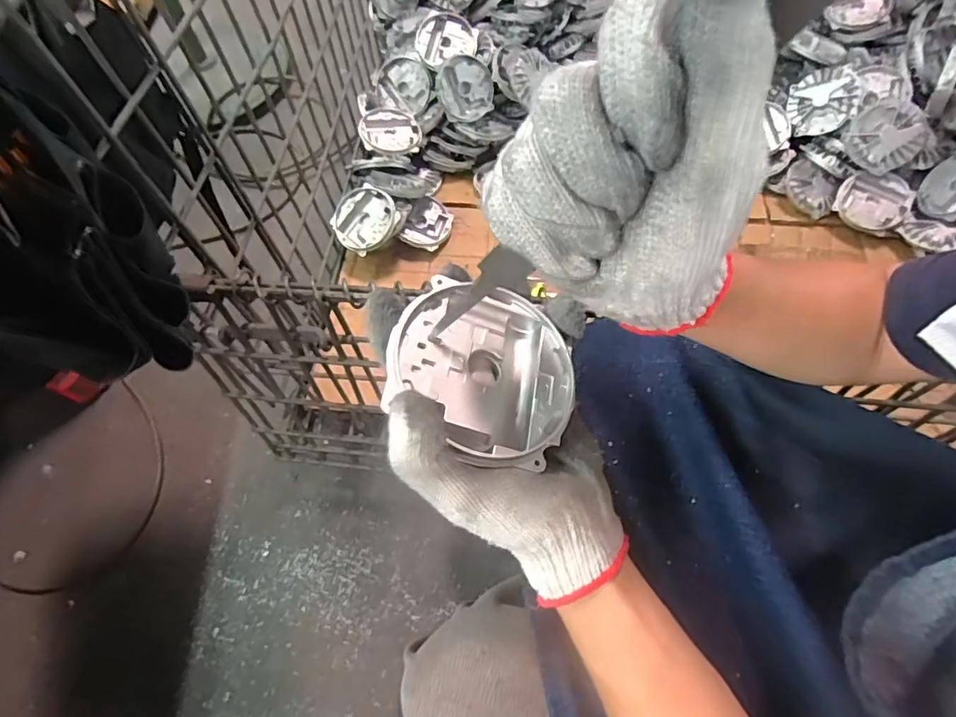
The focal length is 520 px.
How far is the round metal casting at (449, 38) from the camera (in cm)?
98.6
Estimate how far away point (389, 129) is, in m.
0.96
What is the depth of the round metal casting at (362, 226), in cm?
89.9
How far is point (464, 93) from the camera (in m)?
0.95
